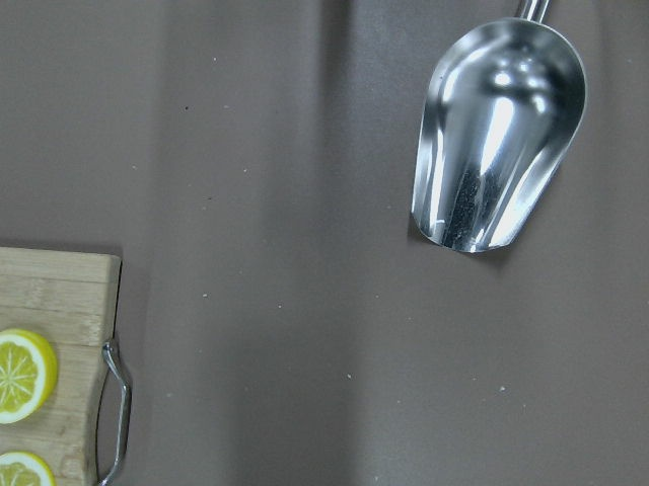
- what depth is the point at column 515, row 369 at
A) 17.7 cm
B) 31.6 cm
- B)
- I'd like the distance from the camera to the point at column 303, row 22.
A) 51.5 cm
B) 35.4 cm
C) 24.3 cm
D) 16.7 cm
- B)
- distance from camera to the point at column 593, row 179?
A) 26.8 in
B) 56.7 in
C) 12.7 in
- C)
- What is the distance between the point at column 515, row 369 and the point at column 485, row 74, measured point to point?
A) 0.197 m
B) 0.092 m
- A)
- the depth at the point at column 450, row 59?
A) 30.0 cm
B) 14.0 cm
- A)
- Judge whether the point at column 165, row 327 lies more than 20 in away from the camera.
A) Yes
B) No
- B)
